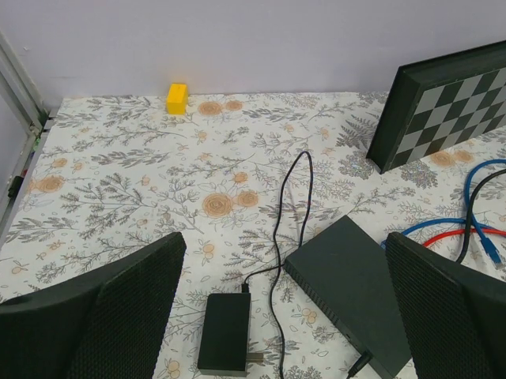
**Question:** How far does the black power adapter sit to either side of the jaws (m)?
**Answer:** 0.059 m left

